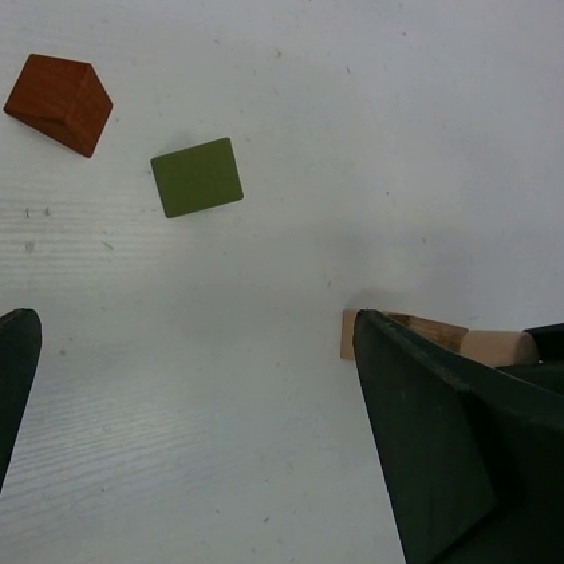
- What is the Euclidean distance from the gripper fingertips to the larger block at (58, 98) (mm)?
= 118
